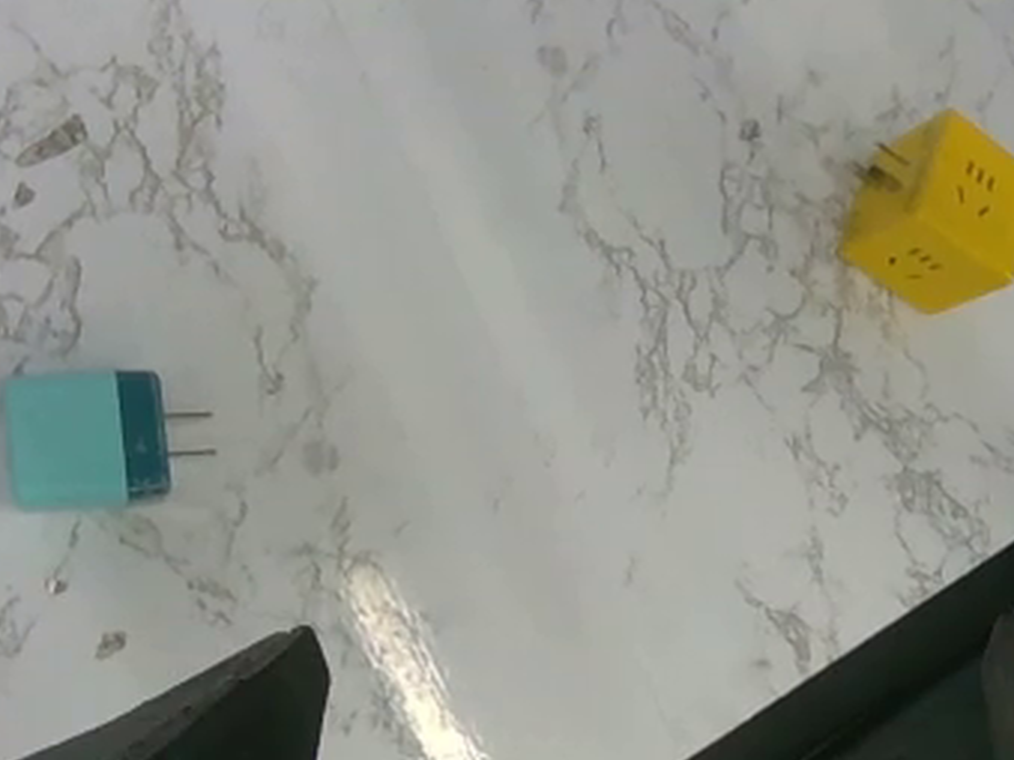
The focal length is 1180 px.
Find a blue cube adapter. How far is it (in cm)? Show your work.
Pixel: (85, 429)
Opposite edges: (104, 373), (111, 507)
Span in pixels = sqrt((111 - 104)^2 + (507 - 373)^2) = 134 px
Physical span ≈ 4.2 cm
Distance from the camera = focal length * physical span / span in pixels = 1180 * 4.2 / 134 = 37.0 cm
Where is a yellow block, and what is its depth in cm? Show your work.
Pixel: (949, 204)
Opposite edges: (892, 289), (995, 145)
Span in pixels = sqrt((995 - 892)^2 + (289 - 145)^2) = 177 px
Physical span ≈ 7.6 cm
Distance from the camera = focal length * physical span / span in pixels = 1180 * 7.6 / 177 = 50.7 cm
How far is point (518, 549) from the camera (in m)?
0.449
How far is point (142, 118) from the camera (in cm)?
40.2
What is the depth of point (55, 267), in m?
0.383
